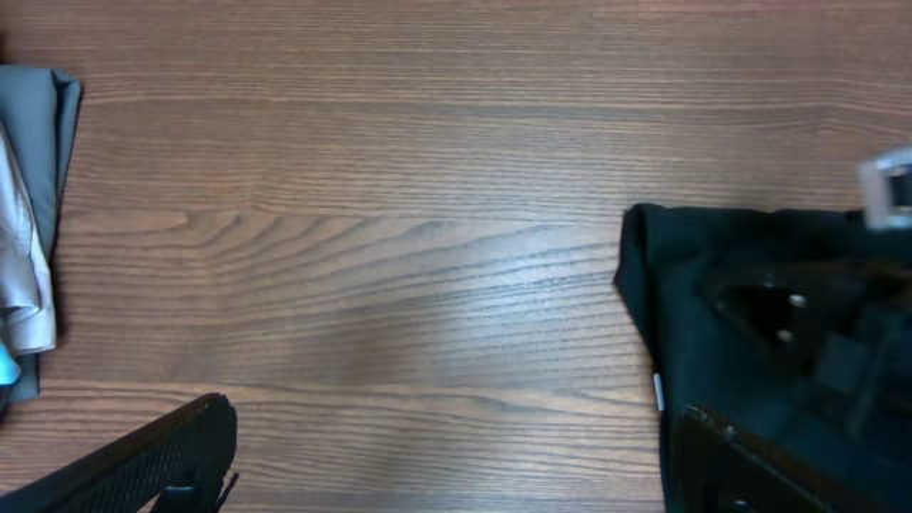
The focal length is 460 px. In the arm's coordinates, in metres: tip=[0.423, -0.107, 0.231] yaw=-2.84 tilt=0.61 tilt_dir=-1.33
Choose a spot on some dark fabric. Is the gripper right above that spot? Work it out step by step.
Dark fabric: at (681, 242)
Going straight down, the gripper lands at: (443, 356)
Offset right in the picture: about 0.166 m
Offset up in the picture: about 0.079 m
Picture right, in the arm's axes = (cos(yaw), sin(yaw)) = (cos(-2.84), sin(-2.84)) = (-0.955, -0.297)
Picture up, in the arm's axes = (-sin(yaw), cos(yaw)) = (0.297, -0.955)
Move = offset right * picture right + offset up * picture up = 0.166 * (-0.955, -0.297) + 0.079 * (0.297, -0.955) = (-0.135, -0.125) m
New position = tip + move = (0.423, -0.107) + (-0.135, -0.125) = (0.288, -0.232) m
Distance to move = sqrt((-0.135)^2 + (-0.125)^2) = 0.184 m
Lined up (within 0.02 m)? 0.184 >= 0.02, so no
